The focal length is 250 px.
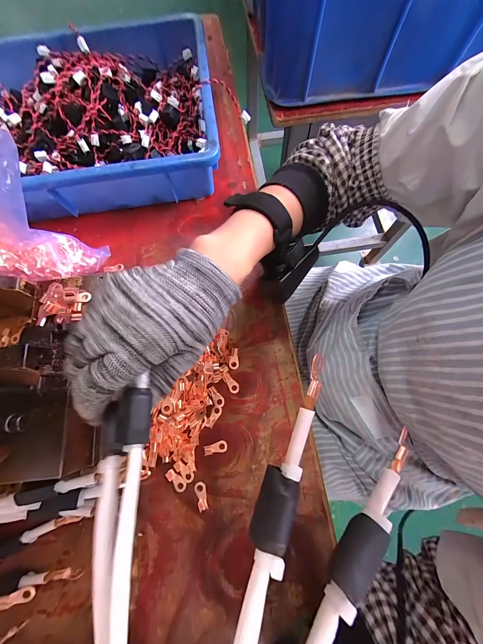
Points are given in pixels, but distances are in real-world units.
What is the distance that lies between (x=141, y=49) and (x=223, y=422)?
1.889ft

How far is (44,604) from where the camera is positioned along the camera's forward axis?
239mm

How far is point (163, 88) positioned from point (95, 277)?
323 millimetres

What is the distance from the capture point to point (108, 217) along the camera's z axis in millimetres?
360

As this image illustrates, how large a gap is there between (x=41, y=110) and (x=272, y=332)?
1.472 feet

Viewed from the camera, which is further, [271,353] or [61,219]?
[61,219]

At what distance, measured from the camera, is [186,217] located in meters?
0.358

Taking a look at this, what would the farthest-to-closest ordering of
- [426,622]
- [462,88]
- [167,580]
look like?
[167,580]
[426,622]
[462,88]

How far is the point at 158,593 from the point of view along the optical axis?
0.237 m

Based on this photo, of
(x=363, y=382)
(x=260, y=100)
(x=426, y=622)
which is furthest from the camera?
(x=260, y=100)

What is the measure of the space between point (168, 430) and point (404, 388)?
0.243 m

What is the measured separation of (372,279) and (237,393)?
343mm

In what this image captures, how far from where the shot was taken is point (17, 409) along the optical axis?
145 millimetres

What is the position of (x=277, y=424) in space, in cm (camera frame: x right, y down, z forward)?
(4.0, 11.3, 27.2)

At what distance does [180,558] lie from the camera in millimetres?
245

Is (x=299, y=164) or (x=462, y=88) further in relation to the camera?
(x=299, y=164)

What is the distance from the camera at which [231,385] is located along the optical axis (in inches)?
11.27

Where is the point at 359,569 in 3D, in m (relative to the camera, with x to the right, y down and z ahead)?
(0.052, 0.108, 0.108)

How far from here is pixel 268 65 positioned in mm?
423

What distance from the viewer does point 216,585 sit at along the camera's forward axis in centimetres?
23.8

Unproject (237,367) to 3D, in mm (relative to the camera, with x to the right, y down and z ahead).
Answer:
(-4, 54, 291)

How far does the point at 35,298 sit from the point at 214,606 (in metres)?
0.355

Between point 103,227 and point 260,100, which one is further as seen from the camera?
point 260,100
